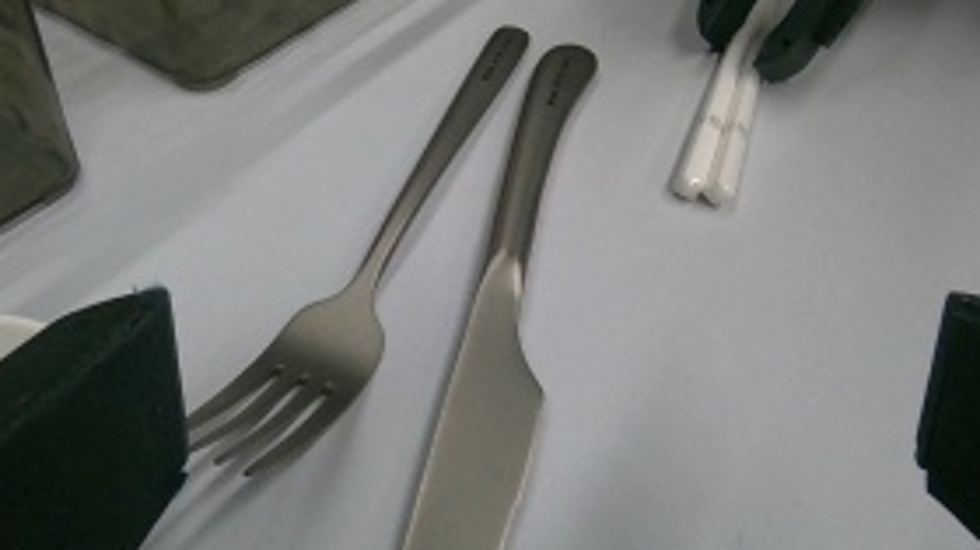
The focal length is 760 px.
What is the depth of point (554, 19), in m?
0.278
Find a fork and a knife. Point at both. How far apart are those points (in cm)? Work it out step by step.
Fork: pixel (295, 390), depth ≈ 16.3 cm
Knife: pixel (474, 471), depth ≈ 15.6 cm
Difference across the image ≈ 4.1 cm
Depth difference = 16.3 - 15.6 = 0.7 cm
Distance = √(difference across the image² + depth difference²) = √(4.1² + 0.7²) = 4.2 cm
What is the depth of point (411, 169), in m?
0.216
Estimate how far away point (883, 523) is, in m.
0.161
